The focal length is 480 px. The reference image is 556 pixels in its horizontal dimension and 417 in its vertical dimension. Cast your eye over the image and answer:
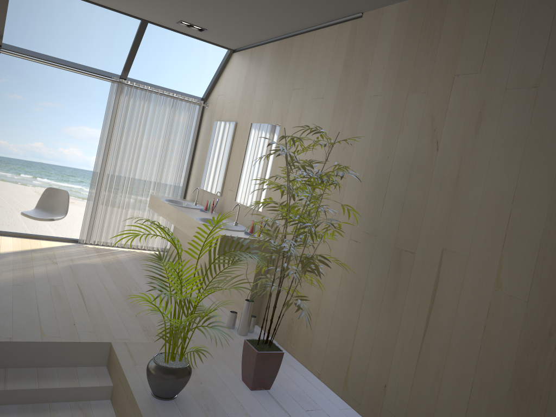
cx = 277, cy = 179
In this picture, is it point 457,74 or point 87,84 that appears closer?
point 457,74

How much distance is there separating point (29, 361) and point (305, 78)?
3067 millimetres

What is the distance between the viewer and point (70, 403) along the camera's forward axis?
2966 millimetres

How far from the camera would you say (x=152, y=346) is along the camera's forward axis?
11.2 ft

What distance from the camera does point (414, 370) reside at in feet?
9.00

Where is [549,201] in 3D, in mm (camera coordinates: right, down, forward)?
(1267, 103, 2245)

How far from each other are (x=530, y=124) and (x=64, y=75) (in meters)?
15.1

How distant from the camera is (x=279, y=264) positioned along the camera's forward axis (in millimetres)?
4186

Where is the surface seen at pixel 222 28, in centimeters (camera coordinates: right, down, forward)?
(-58, -160, 509)

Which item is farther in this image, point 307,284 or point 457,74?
point 307,284

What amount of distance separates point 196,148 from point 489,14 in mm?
4501

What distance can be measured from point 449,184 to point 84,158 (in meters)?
14.5

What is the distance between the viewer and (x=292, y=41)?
471 centimetres

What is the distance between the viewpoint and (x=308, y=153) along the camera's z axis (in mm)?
4099

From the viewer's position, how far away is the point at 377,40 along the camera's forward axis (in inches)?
140

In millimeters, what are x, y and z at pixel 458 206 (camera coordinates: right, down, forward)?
(1006, 150, 2678)

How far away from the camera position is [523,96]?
8.05 ft

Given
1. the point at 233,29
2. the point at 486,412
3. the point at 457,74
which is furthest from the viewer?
the point at 233,29

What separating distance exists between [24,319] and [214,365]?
139 centimetres

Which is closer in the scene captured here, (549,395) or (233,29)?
(549,395)

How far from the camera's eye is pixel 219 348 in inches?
142

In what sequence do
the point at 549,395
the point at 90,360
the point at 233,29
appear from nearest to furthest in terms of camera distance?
the point at 549,395, the point at 90,360, the point at 233,29

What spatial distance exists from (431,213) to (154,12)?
12.1ft
